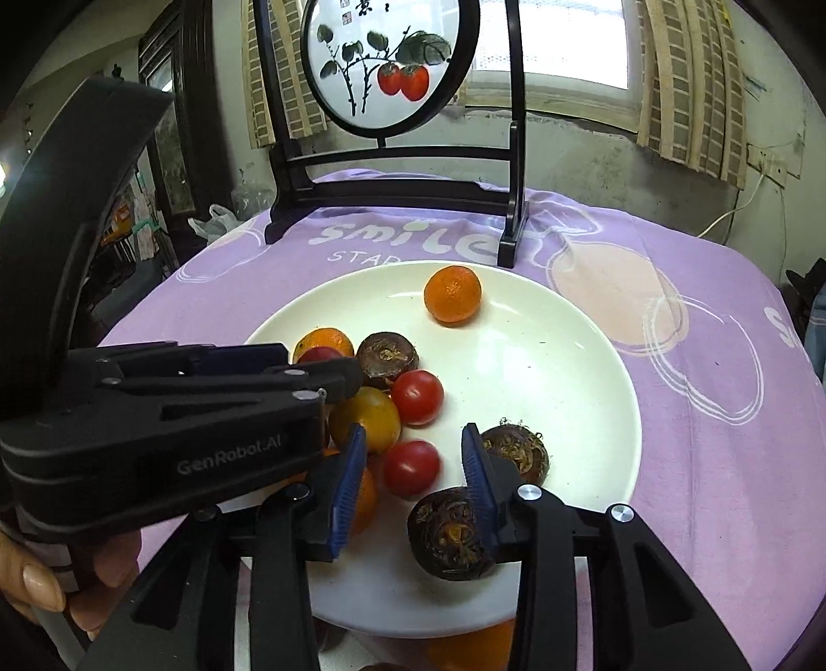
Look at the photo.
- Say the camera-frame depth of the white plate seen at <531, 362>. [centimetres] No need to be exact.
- approx. 21 cm
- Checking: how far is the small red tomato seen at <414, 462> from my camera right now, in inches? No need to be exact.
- approx. 6 in
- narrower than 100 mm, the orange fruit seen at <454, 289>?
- yes
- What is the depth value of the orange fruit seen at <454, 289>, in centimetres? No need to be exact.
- approx. 22 cm
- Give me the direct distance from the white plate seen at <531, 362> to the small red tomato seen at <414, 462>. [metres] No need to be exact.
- approx. 0.11 m
